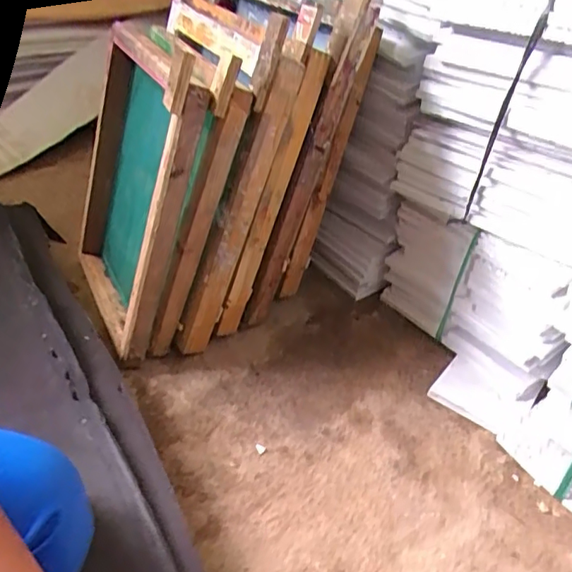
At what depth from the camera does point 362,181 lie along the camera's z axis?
0.812m

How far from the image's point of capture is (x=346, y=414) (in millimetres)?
697

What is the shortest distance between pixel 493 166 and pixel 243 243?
32.0 cm

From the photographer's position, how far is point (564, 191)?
0.560 meters

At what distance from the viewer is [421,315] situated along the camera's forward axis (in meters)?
0.812

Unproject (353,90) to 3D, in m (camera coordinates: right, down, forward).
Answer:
(0.091, -0.262, 0.716)

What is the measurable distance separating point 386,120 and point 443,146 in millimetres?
109

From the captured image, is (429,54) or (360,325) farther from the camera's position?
(360,325)

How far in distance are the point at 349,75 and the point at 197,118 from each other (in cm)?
21.3

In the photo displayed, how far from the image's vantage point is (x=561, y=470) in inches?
22.99

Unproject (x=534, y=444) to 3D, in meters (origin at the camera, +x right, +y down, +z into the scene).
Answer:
(0.283, 0.181, 0.608)

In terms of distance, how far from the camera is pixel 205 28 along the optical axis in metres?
0.680

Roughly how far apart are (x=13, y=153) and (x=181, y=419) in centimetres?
71.3

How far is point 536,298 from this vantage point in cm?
62.6

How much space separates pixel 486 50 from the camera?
1.884 feet

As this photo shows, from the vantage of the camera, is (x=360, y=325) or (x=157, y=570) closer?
(x=157, y=570)

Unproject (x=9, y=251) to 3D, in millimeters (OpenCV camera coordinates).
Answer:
(-411, -51, 793)

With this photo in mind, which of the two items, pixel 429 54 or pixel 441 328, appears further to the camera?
pixel 441 328

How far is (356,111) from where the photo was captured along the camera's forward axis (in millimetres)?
735

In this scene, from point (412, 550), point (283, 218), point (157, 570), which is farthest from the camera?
point (283, 218)

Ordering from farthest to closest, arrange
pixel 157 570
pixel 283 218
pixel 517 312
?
pixel 283 218 → pixel 517 312 → pixel 157 570

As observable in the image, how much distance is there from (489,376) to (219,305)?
0.387 m

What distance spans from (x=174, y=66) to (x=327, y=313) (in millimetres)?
472
